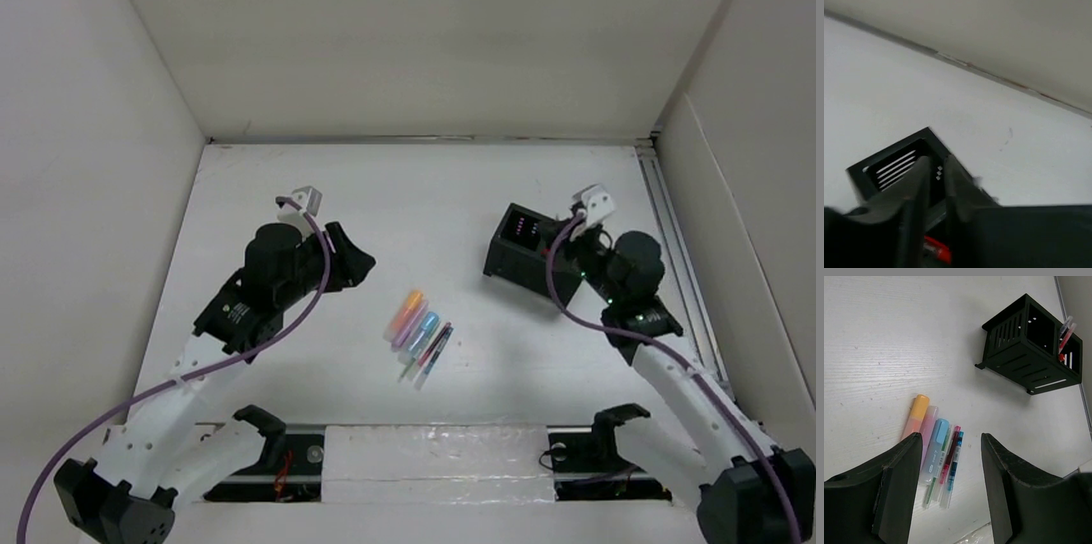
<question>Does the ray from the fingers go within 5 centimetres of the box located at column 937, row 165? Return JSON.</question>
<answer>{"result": false}</answer>
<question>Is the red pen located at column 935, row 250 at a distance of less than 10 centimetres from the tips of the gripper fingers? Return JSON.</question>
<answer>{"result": false}</answer>
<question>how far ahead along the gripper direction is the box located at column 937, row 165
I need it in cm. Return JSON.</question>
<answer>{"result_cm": 7.4}</answer>
